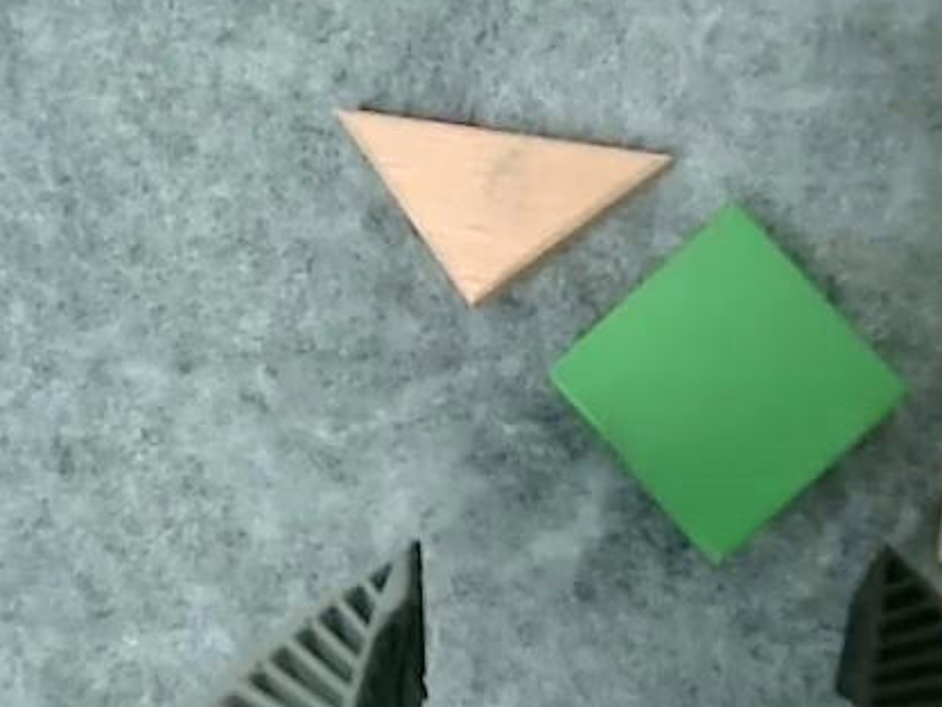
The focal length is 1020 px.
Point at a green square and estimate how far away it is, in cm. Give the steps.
Location: (728, 376)
Edge pixels: (639, 289), (814, 480)
Span in the image = √((814 - 639)² + (480 - 289)²) = 259 px
Physical span ≈ 3.6 cm
Depth = focal length × physical span / span in the image = 1020 × 3.6 / 259 = 14.2 cm
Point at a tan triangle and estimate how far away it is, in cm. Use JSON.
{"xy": [495, 193], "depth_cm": 14.8}
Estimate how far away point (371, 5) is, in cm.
15.7
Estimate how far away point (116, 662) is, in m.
0.163
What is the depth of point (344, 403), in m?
0.157
